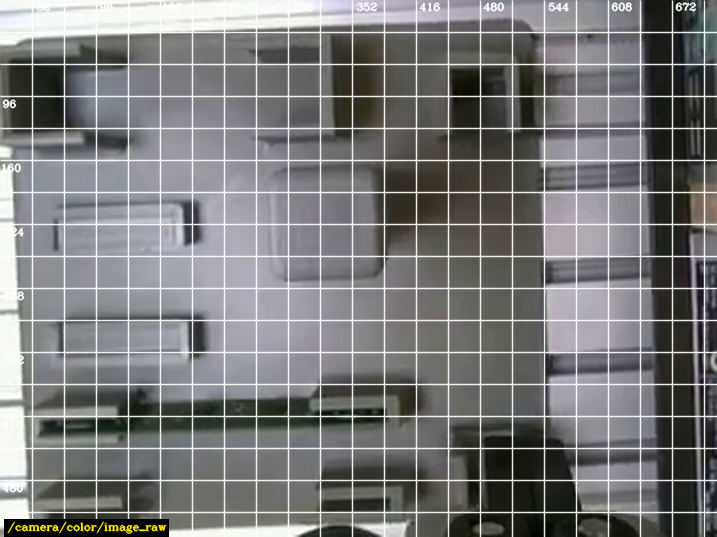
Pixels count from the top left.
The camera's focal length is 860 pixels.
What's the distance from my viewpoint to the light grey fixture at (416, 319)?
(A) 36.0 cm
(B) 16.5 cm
(A)

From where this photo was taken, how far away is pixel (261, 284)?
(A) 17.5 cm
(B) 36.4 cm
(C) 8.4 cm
(B)

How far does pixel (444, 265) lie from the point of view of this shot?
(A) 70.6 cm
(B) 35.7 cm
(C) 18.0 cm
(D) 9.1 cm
(B)

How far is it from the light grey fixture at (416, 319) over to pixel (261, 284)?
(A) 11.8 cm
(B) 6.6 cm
(B)

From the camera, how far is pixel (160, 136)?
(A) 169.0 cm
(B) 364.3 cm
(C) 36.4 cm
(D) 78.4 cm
(C)

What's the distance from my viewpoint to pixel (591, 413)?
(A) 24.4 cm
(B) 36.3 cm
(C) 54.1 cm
(B)

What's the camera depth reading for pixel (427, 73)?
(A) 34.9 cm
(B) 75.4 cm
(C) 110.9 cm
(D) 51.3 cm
(A)

